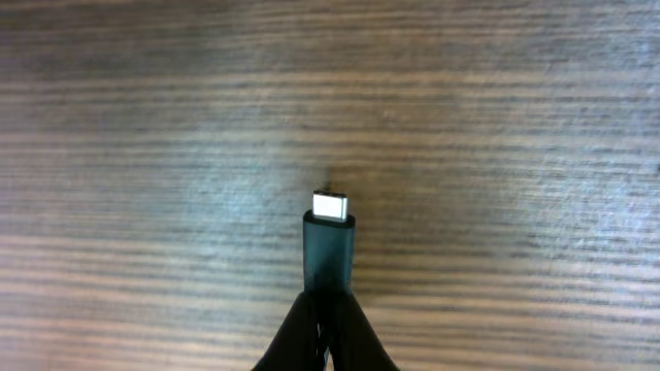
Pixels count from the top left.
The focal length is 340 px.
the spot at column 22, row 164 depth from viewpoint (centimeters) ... 8.8
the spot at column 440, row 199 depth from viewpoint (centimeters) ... 7.8
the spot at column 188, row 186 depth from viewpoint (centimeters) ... 8.5
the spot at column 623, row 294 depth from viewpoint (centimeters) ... 8.6
